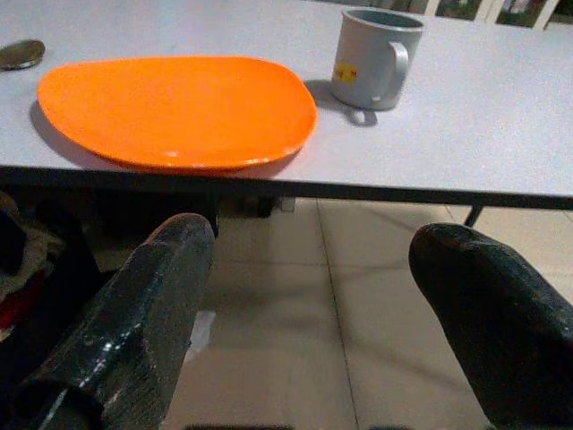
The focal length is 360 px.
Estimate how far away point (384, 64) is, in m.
0.337
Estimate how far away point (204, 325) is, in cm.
89.0
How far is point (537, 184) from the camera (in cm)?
29.9
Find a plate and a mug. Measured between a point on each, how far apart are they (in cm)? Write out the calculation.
Plate: at (175, 108), depth ≈ 31.9 cm
Mug: at (377, 56), depth ≈ 33.5 cm
Difference in the image plane ≈ 19.0 cm
Depth difference = 33.5 - 31.9 = 1.6 cm
Straight-line distance = √(difference in the image plane² + depth difference²) = √(19.0² + 1.6²) = 19.1 cm
